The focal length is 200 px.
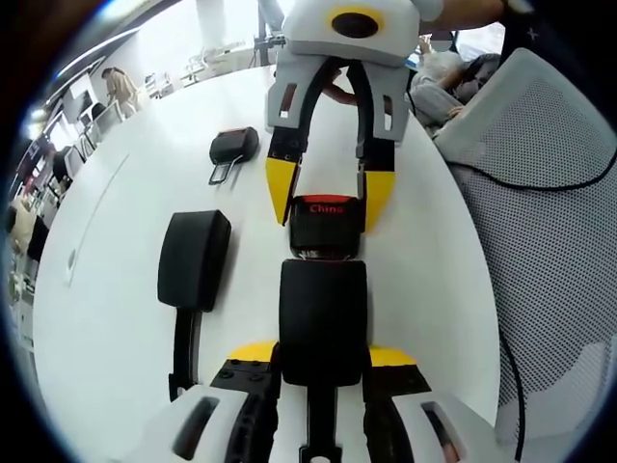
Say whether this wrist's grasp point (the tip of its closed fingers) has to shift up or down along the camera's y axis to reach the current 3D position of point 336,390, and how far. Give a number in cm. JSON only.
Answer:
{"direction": "down", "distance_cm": 3.0}

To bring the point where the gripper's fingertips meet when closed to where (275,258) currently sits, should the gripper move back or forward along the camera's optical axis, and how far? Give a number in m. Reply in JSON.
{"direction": "forward", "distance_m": 0.038}

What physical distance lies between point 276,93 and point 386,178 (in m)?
0.101

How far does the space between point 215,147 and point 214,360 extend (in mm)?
207

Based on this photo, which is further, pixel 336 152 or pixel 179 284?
pixel 336 152

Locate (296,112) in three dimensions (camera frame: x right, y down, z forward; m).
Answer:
(-0.015, -0.093, 0.120)

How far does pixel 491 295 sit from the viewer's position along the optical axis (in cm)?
13.9

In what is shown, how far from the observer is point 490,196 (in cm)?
16.6

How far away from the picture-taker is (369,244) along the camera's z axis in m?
0.160

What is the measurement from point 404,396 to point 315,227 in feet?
0.368

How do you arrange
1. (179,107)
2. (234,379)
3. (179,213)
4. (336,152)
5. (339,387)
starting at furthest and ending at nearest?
(179,107)
(336,152)
(179,213)
(339,387)
(234,379)

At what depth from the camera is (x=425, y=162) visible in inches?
8.28

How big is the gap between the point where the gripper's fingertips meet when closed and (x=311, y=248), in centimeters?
6.2

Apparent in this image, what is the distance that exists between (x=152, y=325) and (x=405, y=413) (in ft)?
0.615

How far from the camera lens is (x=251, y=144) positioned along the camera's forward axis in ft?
0.637

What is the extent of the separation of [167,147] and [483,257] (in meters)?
0.445

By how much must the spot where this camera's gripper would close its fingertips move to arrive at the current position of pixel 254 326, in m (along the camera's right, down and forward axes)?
(-0.047, -0.003, 0.015)

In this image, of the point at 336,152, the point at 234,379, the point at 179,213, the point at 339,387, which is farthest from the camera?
the point at 336,152

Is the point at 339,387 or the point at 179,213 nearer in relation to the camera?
the point at 339,387

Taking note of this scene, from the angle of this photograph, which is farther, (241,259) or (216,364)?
(241,259)

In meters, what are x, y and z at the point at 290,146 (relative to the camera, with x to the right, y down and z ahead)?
(-0.019, -0.069, 0.128)

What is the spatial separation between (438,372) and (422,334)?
0.036 meters

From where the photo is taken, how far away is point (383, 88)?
107 mm

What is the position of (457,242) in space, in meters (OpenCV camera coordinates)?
(0.133, -0.004, 0.163)

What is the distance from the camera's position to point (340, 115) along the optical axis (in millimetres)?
251

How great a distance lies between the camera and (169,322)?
12.7 cm

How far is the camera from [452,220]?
6.84 inches
